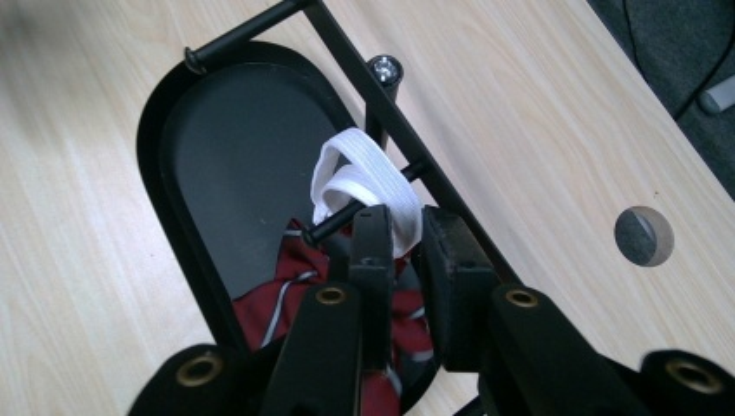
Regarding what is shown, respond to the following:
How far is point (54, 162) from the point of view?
0.30m

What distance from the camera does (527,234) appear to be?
0.30 meters

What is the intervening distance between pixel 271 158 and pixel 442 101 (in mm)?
150

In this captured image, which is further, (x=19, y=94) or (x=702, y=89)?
(x=702, y=89)

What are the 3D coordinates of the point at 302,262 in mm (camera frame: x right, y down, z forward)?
(-48, 41, 281)

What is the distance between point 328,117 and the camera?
1.008ft

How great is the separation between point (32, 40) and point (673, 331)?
571 millimetres

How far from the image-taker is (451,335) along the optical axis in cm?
7.5

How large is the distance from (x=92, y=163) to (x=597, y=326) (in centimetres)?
41.5

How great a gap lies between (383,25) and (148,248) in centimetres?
26.7

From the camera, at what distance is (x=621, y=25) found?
116.1cm

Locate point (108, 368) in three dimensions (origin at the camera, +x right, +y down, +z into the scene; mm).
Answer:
(-187, 116, 270)

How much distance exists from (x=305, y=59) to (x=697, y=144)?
1.31m

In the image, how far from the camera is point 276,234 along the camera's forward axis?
29.0cm

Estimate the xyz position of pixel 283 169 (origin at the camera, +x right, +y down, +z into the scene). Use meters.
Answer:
(-0.066, -0.031, 0.299)

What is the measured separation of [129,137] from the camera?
11.93 inches

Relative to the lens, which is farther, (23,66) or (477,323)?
(23,66)

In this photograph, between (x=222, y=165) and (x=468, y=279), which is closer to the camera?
(x=468, y=279)

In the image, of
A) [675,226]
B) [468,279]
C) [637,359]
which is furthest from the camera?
[675,226]

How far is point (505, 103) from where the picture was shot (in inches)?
12.57

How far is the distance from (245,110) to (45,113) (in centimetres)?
16.2

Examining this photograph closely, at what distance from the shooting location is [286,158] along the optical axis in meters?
0.30

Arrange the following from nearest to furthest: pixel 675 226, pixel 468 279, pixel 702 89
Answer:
pixel 468 279
pixel 675 226
pixel 702 89
